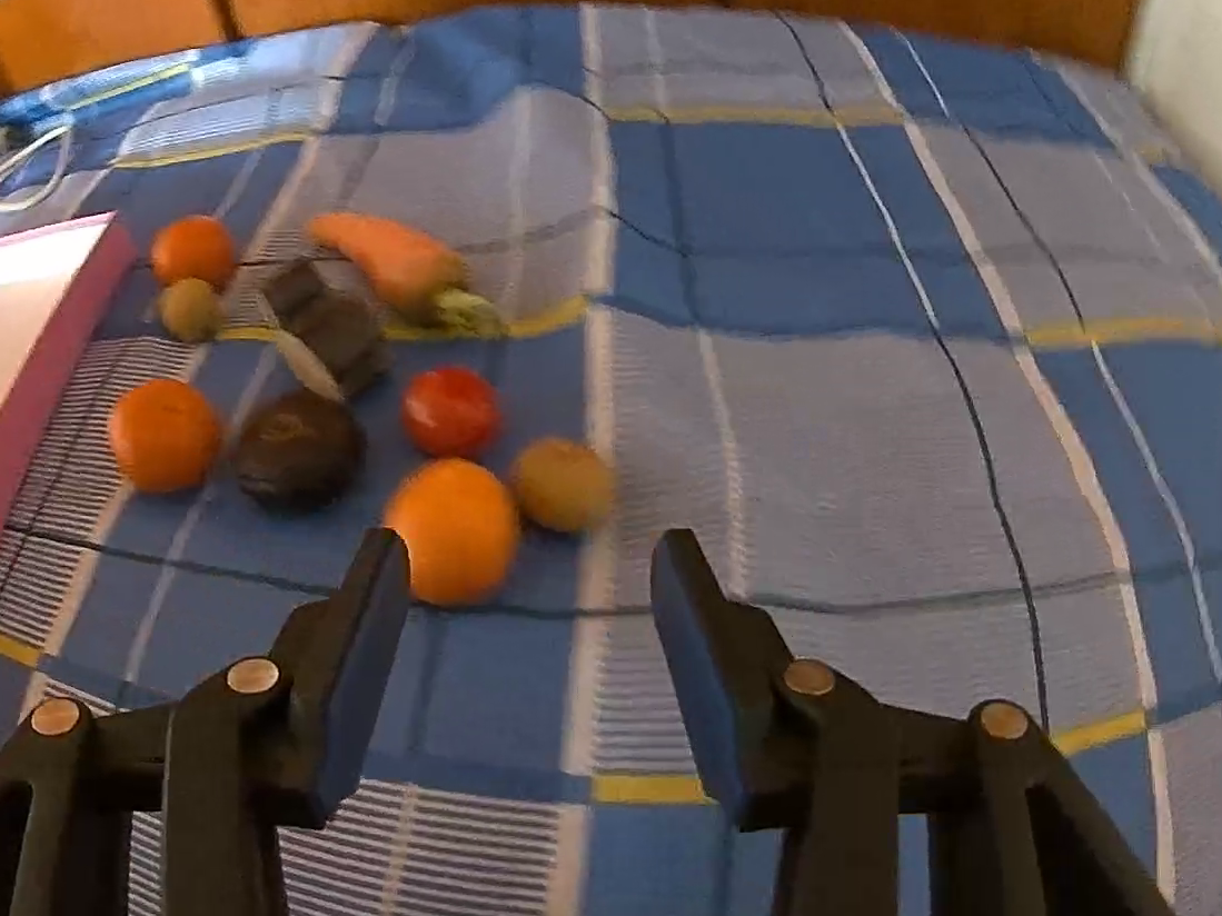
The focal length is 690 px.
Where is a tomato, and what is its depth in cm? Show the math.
Position in the image: (449, 410)
Endpoints: (400, 413), (503, 413)
Apparent span = 503 - 400 = 103 px
True span ≈ 3.2 cm
Distance = focal length * true span / apparent span = 690 * 3.2 / 103 = 21.4 cm
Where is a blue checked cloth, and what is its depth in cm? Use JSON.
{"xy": [876, 278], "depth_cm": 24.4}
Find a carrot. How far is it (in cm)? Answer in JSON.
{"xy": [391, 251], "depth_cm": 25.4}
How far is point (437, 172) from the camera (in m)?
0.328
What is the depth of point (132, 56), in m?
0.483
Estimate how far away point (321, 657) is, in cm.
7.9
